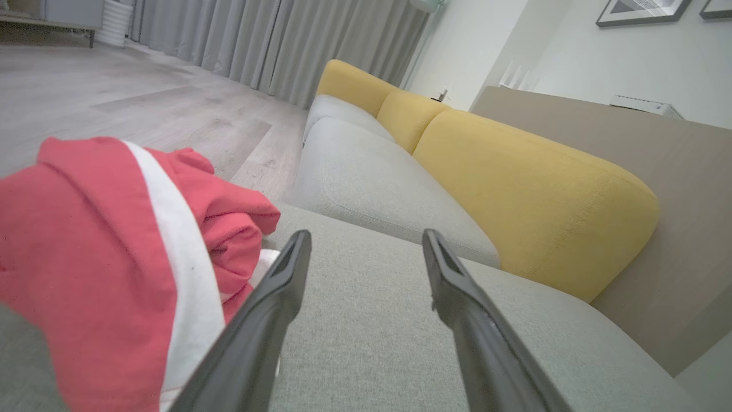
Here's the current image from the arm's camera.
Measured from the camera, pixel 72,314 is 5.2 inches away.
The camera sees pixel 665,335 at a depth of 26.2 inches.
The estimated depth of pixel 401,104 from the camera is 83.6 inches.
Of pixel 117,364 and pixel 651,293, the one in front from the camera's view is pixel 117,364.
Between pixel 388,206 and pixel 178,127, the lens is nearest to pixel 388,206.
